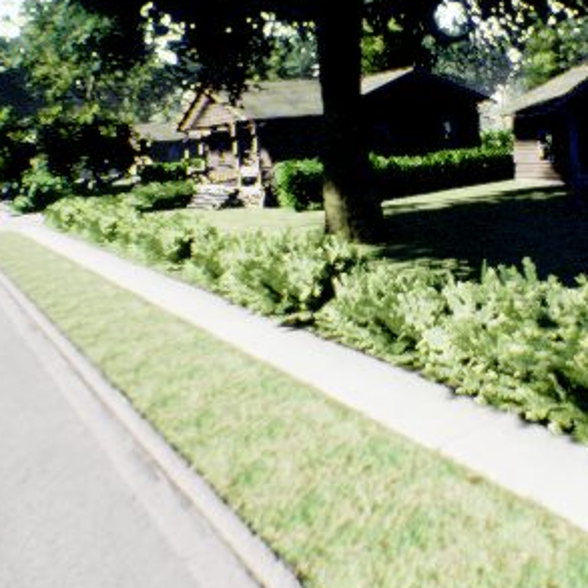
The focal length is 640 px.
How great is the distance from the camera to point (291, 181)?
2958cm

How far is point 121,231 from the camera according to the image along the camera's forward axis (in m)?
22.7

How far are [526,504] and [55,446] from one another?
577cm

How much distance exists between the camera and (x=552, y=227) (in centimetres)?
1822

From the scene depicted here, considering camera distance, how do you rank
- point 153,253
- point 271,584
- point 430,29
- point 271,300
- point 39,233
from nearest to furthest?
point 271,584
point 271,300
point 430,29
point 153,253
point 39,233

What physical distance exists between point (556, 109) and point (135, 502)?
19100 millimetres

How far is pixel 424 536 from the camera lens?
548 centimetres

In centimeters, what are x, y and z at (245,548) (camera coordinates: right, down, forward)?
(-32, 204, 584)

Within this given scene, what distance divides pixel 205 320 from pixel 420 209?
14.9 m

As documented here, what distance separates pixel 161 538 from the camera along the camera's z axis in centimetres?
646

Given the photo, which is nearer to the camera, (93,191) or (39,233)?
(39,233)

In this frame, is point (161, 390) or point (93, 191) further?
point (93, 191)

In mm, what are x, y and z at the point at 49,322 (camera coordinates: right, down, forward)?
(-4841, 427, 14741)

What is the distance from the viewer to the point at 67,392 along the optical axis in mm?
10680

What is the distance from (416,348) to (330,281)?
2694 mm

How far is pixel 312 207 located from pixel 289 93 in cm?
822

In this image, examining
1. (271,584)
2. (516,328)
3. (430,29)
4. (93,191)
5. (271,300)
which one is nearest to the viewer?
(271,584)

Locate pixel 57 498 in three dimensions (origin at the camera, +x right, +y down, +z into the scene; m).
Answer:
(-2.28, 1.99, 7.54)

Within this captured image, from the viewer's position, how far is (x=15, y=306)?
57.2 ft

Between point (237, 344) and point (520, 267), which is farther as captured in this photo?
point (520, 267)

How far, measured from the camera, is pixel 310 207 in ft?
102

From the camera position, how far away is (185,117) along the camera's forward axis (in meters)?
39.0

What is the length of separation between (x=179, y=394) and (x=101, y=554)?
10.6ft
